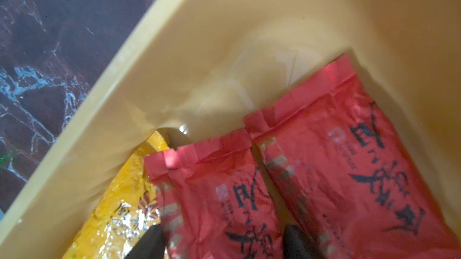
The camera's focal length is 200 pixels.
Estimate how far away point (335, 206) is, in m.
0.083
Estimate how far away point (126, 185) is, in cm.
11.1
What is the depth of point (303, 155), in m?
0.087
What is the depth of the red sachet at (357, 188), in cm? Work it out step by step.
True span ≈ 5.0 cm
Opposite edges: (298, 222), (410, 159)
Span in the image = sqrt((410 - 298)^2 + (222 - 159)^2) = 129 px
Distance = focal length * true span / span in the image = 200 * 5.0 / 129 = 7.8 cm
